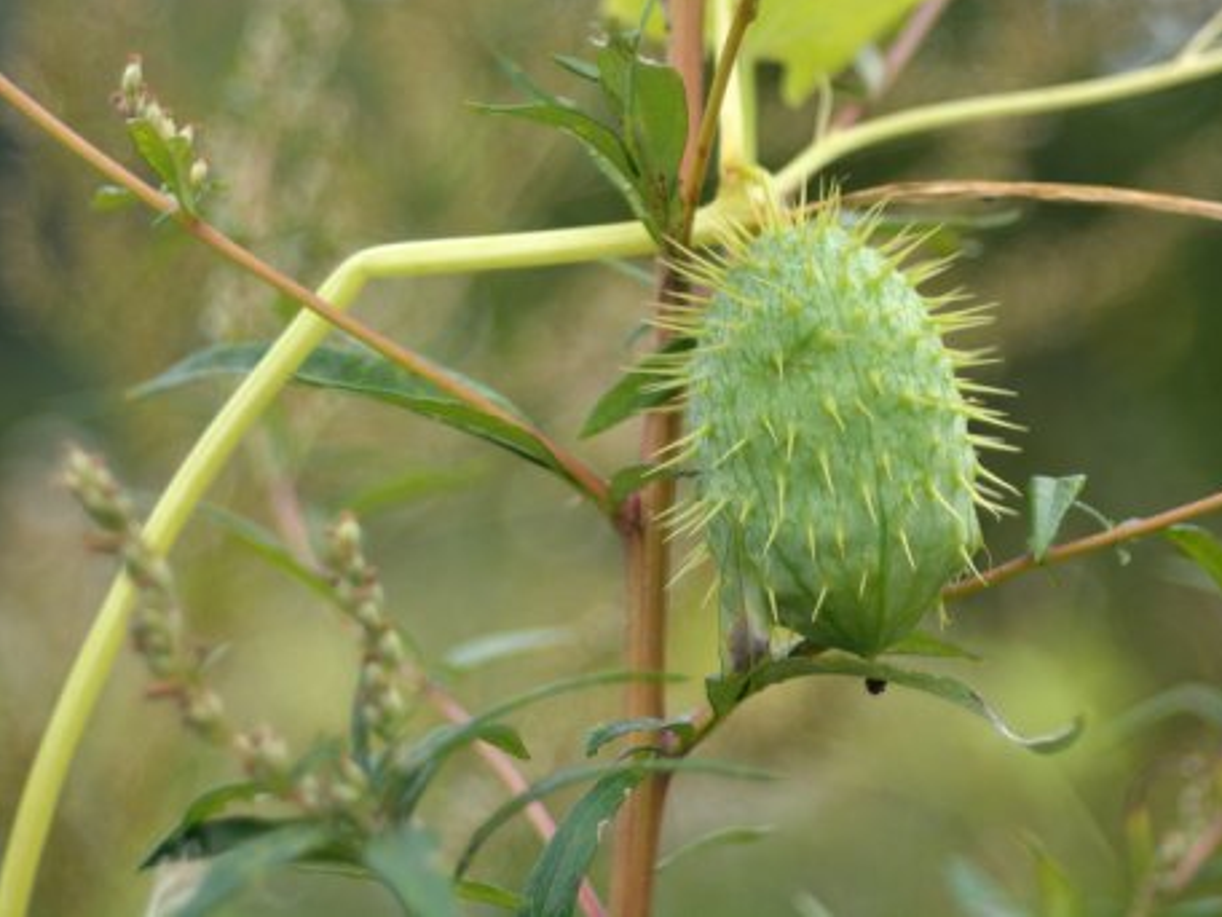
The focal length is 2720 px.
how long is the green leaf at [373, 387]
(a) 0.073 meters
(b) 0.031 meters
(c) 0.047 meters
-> (c)
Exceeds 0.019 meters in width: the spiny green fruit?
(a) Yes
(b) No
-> (a)
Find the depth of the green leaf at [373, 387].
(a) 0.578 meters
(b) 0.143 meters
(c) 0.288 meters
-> (c)
